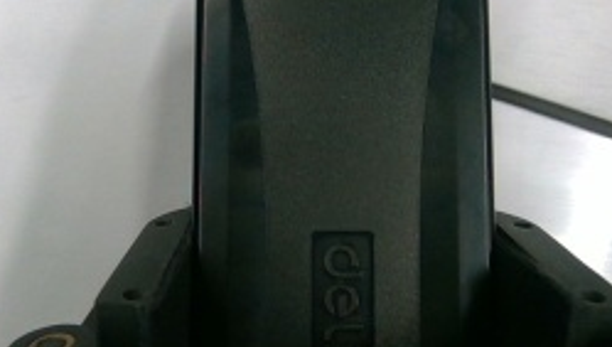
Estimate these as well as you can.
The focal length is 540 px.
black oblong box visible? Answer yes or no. yes
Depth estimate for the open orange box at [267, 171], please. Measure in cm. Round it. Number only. not in frame
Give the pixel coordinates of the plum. plum not found
